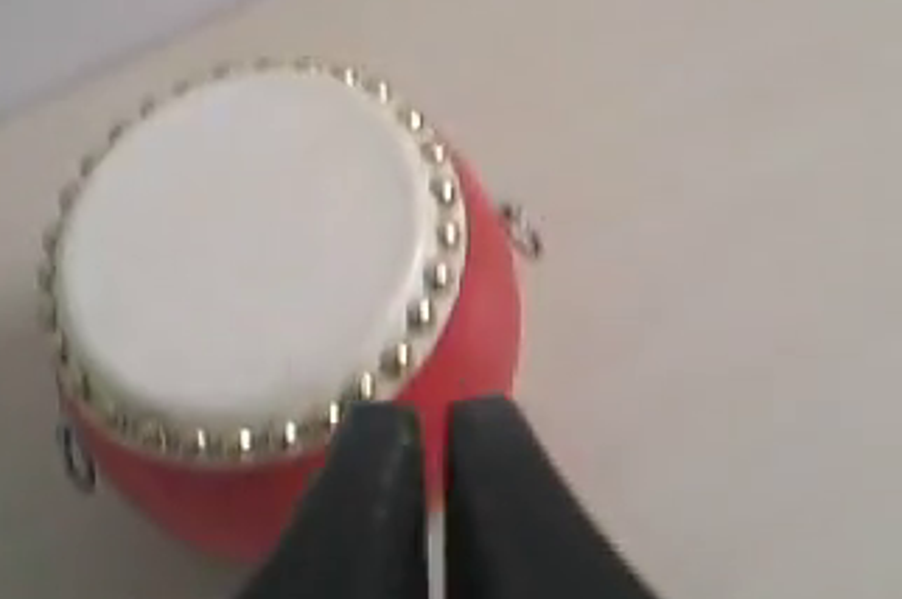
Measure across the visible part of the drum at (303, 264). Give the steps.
Physical size ~ 13.4 cm
Edge pixels: (137, 502), (414, 108)
Size in pixels = sqrt((414 - 137)**2 + (502 - 108)**2) = 482 px
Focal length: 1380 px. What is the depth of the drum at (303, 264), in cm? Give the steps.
Distance from the camera = focal length * physical size / size in pixels = 1380 * 13.4 / 482 = 38.4 cm
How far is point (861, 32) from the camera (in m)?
0.496
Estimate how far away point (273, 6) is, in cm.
56.2
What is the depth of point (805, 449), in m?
0.423
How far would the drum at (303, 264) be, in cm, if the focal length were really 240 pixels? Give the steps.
Distance from the camera = focal length * physical size / size in pixels = 240 * 13.4 / 482 = 6.7 cm
